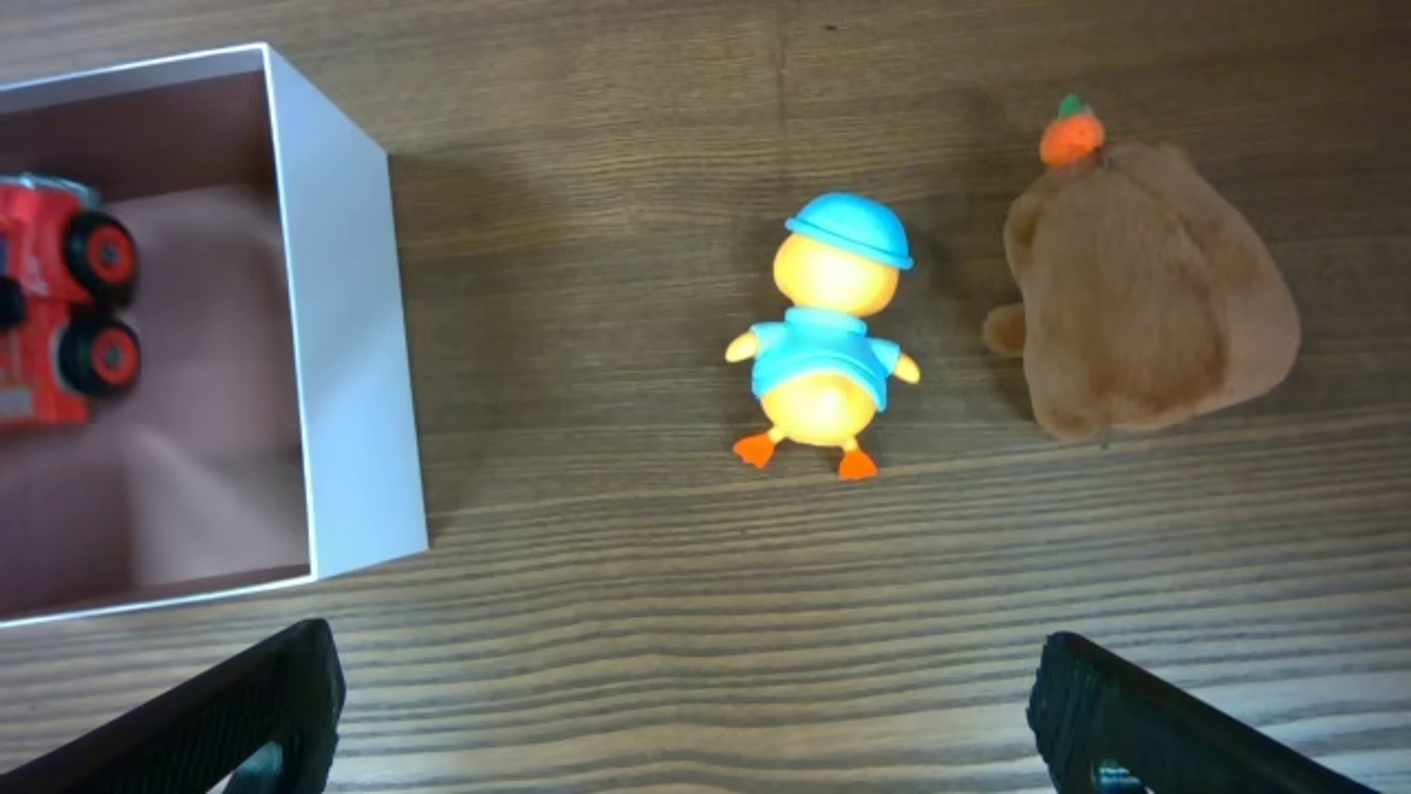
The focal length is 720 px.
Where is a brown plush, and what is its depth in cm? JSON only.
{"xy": [1149, 329], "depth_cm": 24.4}
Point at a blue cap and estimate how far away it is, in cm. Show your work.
Location: (845, 219)
Opposite edges: (806, 206), (907, 242)
Span in the image = √((907 - 806)² + (242 - 206)²) = 107 px
Real span ≈ 4.3 cm
Distance from the camera = focal length × real span / span in the image = 720 × 4.3 / 107 = 28.9 cm
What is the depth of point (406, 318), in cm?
33.2
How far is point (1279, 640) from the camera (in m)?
0.30
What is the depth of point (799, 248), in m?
0.29
